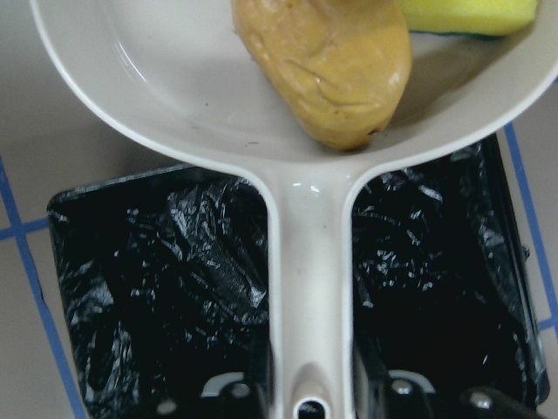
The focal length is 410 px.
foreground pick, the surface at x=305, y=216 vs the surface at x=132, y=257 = the surface at x=305, y=216
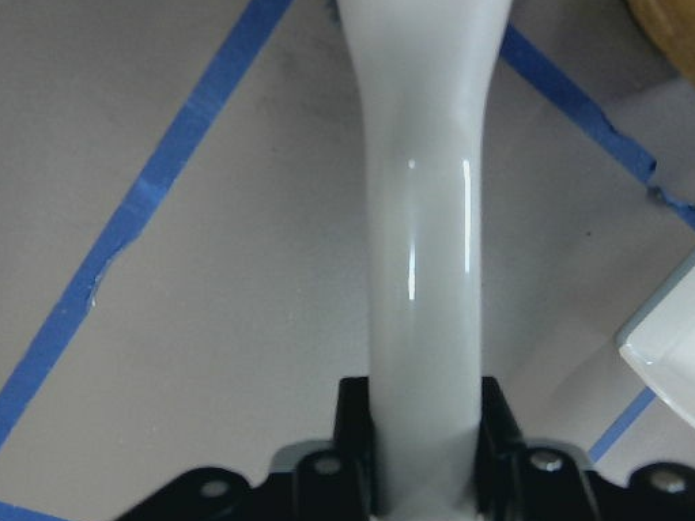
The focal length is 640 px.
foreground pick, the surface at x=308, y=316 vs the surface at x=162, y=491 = the surface at x=162, y=491
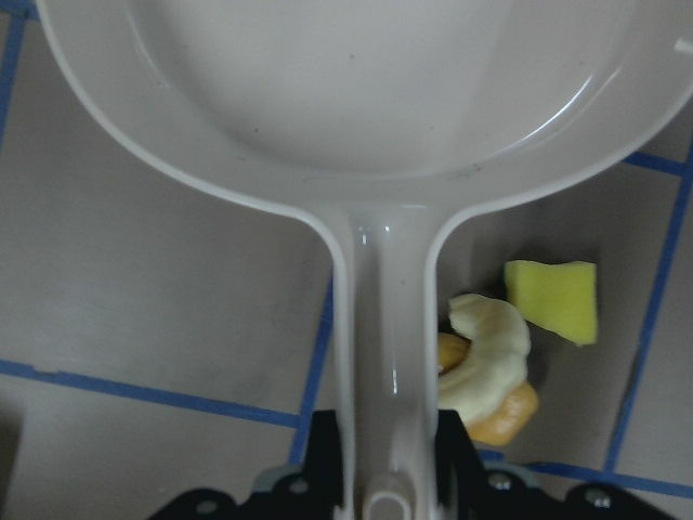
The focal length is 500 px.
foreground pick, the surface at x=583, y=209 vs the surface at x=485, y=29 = the surface at x=485, y=29
